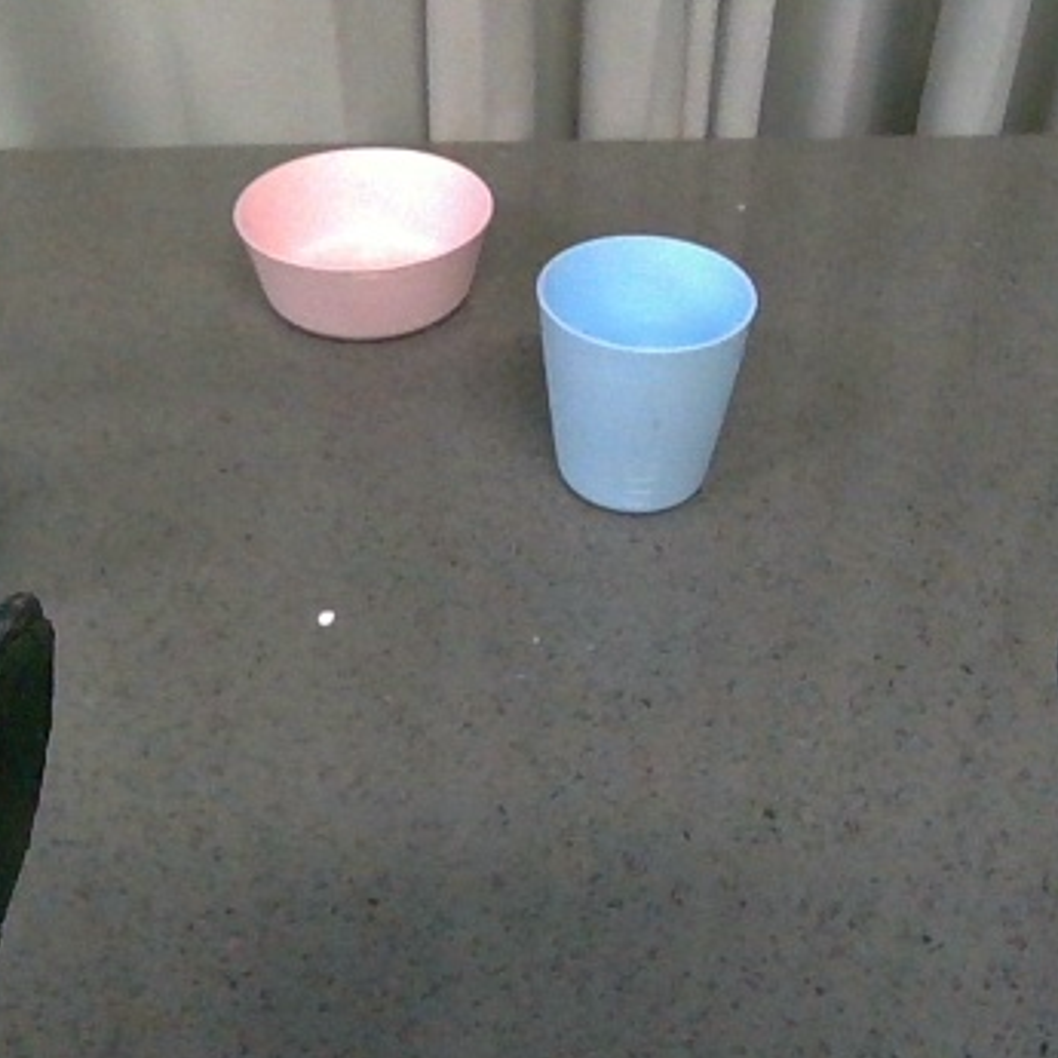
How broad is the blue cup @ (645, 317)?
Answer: 6.6cm
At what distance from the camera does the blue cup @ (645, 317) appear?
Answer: 47.7cm
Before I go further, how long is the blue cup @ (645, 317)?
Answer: 10.5cm
